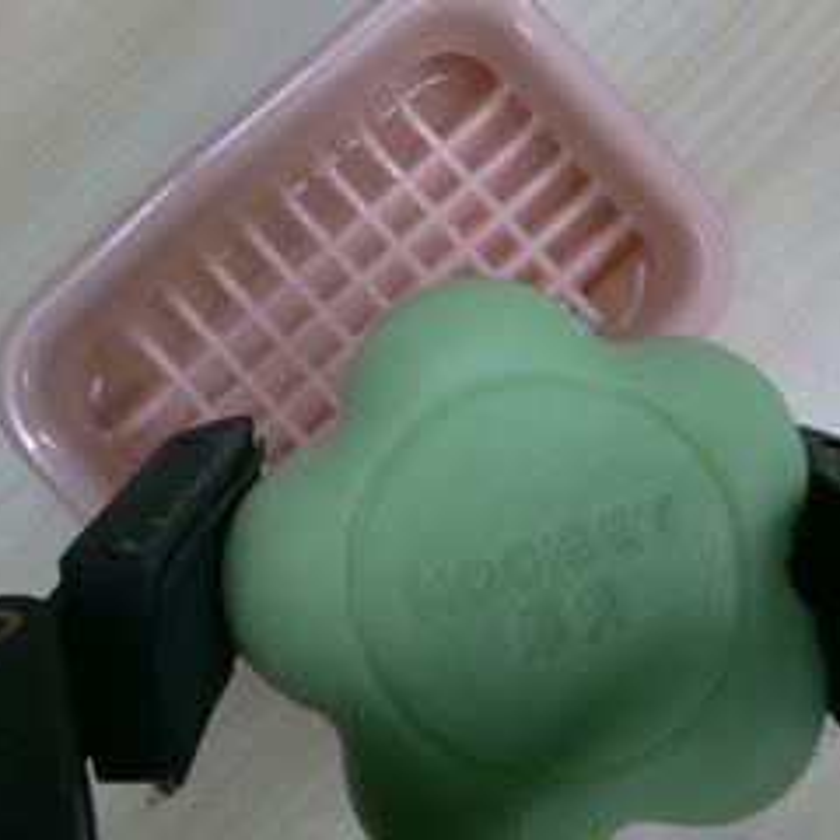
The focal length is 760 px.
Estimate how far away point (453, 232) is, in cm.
15.9
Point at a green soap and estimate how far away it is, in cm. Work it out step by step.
Pixel: (509, 593)
Endpoints: (225, 560), (785, 560)
Size in pixels = 785 - 225 = 560 px
Real size ≈ 5.7 cm
Depth = focal length · real size / size in pixels = 760 · 5.7 / 560 = 7.7 cm
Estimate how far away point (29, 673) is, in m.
0.061
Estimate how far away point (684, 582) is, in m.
0.074
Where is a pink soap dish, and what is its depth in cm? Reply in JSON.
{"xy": [442, 155], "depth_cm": 16.0}
